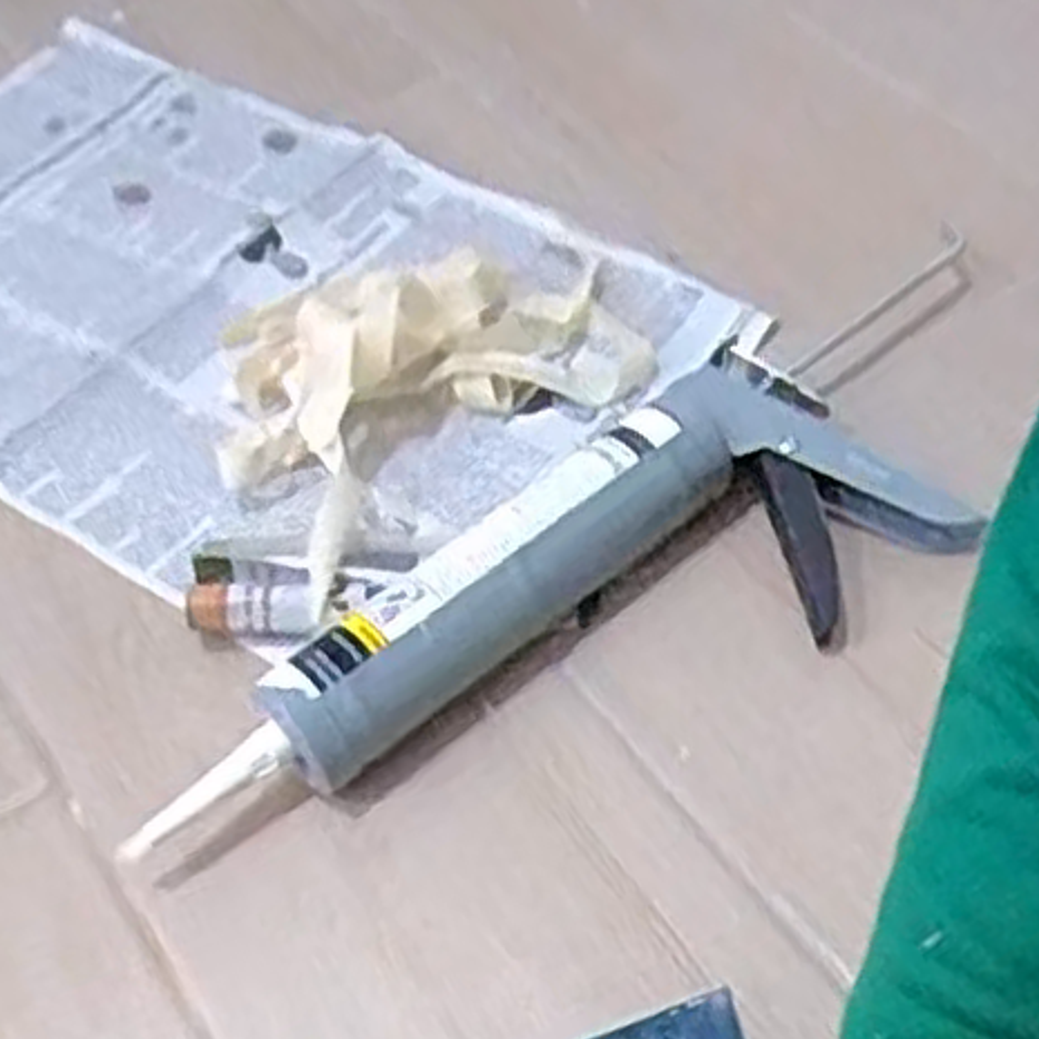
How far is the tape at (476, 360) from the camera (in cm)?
68.9
